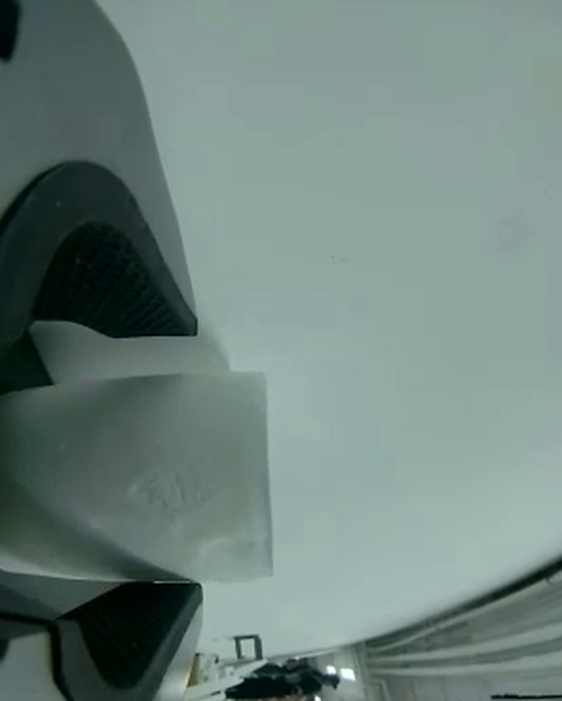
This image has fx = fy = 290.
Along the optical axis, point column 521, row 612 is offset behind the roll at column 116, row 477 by 68.0 cm.
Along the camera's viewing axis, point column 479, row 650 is 84.7 cm out.
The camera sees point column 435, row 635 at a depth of 138.2 cm.
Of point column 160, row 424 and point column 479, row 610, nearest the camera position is point column 160, row 424.
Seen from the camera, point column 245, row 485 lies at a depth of 8.3 cm.
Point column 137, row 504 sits 8.3 cm from the camera.
